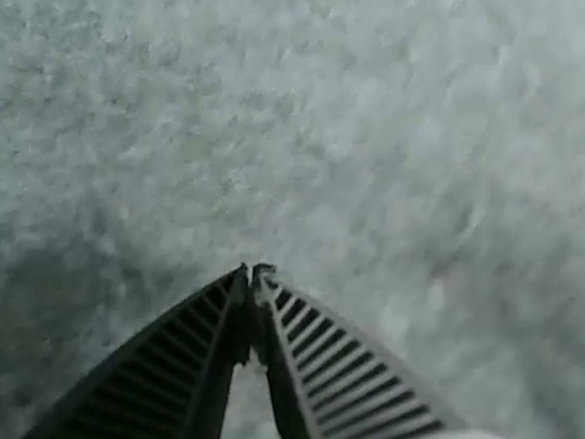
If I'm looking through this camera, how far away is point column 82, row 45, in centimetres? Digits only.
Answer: 21
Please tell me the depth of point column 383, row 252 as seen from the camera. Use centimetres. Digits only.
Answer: 20
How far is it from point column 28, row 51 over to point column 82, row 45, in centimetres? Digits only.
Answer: 2
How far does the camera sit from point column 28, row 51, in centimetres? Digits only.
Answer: 20
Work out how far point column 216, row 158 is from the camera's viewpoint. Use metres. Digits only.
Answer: 0.20
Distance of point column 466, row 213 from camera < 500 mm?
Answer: Yes.
